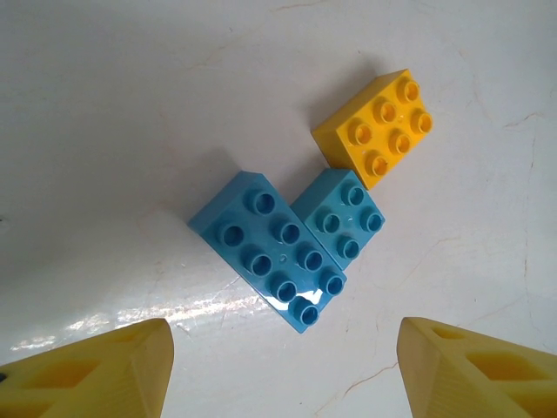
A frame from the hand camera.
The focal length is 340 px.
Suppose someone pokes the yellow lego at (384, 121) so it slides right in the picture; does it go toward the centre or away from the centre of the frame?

away from the centre

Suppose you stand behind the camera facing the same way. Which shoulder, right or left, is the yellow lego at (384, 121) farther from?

left

